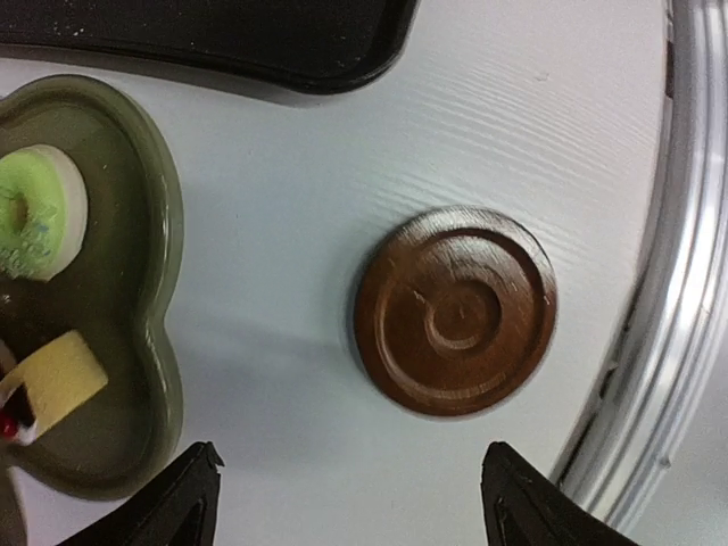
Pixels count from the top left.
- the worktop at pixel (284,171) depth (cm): 18.6
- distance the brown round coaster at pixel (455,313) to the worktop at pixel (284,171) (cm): 11.3
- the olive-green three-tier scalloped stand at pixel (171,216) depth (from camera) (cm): 17.2
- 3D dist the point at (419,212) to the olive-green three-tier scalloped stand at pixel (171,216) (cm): 12.4
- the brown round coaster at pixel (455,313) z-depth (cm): 19.6
